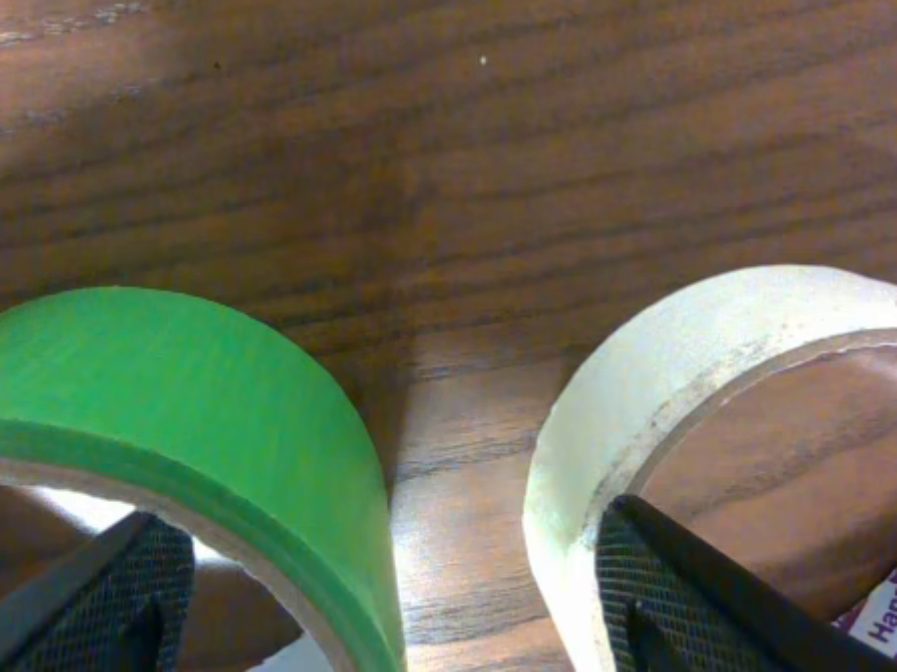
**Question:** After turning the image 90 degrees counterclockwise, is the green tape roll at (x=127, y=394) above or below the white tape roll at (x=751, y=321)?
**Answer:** below

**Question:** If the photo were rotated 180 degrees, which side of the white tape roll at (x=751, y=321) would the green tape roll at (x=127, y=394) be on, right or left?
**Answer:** right

